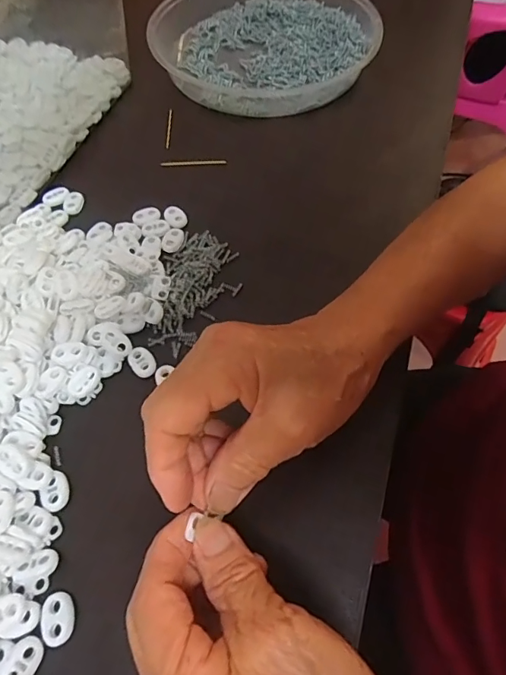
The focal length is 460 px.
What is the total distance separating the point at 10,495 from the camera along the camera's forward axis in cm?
26.1

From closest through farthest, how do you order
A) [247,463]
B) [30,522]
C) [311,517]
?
[247,463]
[30,522]
[311,517]

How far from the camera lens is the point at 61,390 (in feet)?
0.96

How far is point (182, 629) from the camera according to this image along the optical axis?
17.1 cm

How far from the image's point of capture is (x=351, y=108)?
435 millimetres

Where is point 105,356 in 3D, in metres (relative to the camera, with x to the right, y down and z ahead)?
(-0.098, 0.012, 0.309)

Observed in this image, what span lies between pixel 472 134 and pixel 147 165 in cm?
135.9

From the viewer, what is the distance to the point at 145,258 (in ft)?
1.12

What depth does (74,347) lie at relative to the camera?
0.30 metres

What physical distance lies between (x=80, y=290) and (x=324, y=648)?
24.5 cm

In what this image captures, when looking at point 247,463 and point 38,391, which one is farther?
point 38,391

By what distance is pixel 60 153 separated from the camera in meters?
0.40

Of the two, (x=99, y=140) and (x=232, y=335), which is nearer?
(x=232, y=335)

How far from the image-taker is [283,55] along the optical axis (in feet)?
1.51

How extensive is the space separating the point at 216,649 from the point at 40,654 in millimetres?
119

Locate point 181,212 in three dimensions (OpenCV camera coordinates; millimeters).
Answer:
(-58, -102, 369)

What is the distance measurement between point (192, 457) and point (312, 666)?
0.301 ft

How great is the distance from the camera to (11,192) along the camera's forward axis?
383 mm

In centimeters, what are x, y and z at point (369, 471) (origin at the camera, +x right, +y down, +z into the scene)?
(9.2, 10.4, 36.6)

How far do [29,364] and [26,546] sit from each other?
0.331 feet

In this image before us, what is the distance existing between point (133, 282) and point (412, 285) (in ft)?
0.62

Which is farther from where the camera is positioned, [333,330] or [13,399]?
[13,399]

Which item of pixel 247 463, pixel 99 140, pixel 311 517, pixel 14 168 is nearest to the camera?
pixel 247 463
